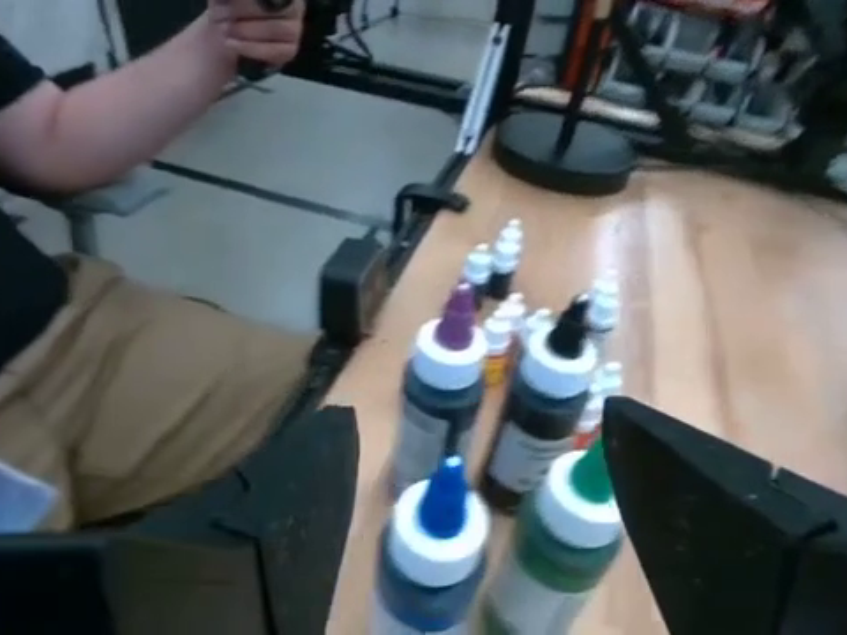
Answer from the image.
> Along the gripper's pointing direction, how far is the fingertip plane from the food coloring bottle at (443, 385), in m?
roughly 0.104m
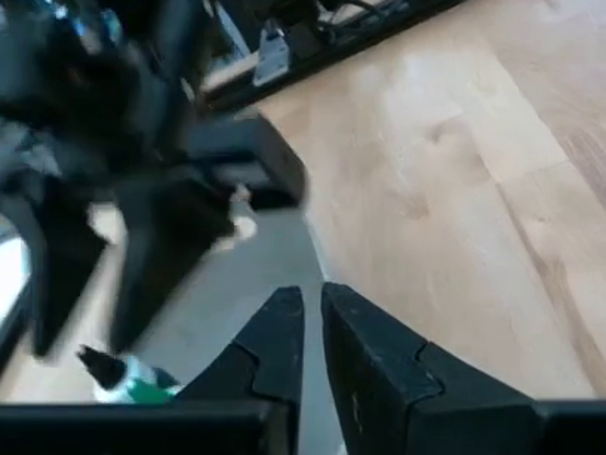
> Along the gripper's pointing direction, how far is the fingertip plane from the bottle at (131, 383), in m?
roughly 0.065m
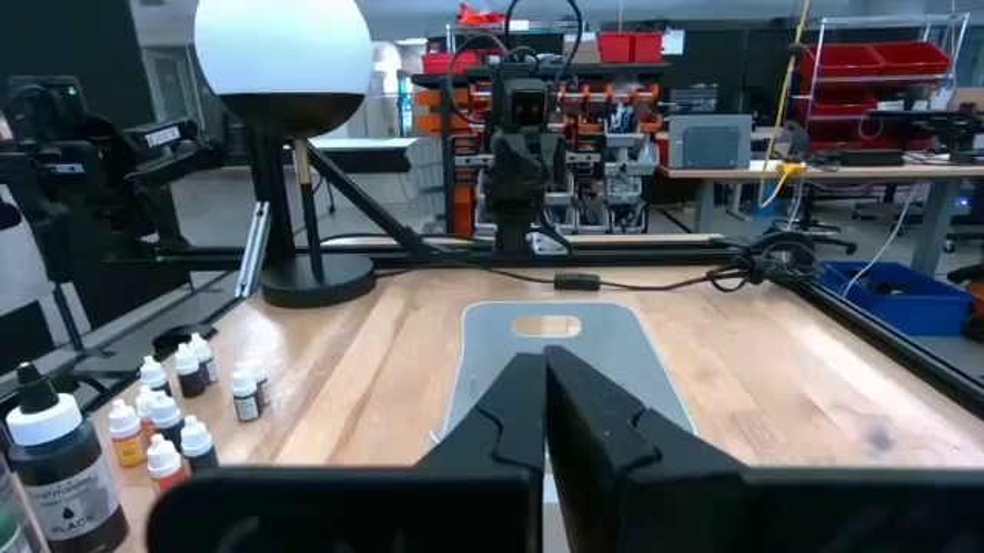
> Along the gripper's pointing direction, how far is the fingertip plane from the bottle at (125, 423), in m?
roughly 0.195m
